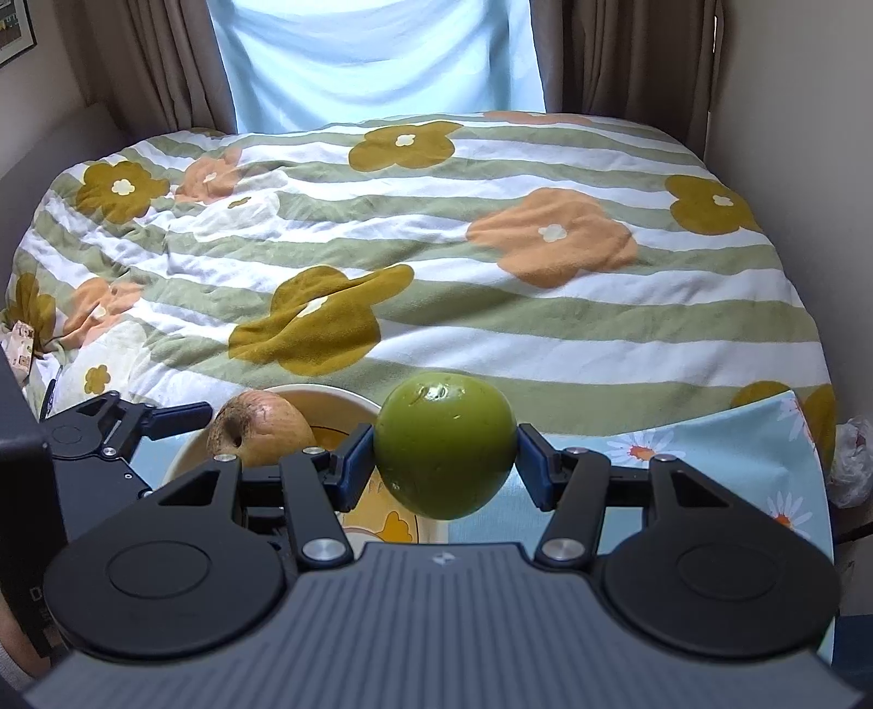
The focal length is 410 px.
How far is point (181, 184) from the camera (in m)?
0.96
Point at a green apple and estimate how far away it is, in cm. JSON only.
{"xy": [445, 445], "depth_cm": 11.5}
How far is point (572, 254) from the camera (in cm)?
61.0
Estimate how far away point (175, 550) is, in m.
0.05
